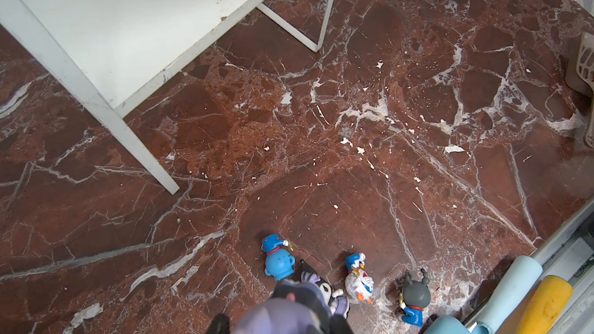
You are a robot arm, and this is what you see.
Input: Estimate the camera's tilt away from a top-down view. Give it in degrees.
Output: 22 degrees.
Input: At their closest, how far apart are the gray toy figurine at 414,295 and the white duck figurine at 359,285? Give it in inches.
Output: 1.3 inches.
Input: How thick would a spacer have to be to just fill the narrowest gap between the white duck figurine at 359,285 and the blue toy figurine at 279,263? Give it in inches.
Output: 2.3 inches.
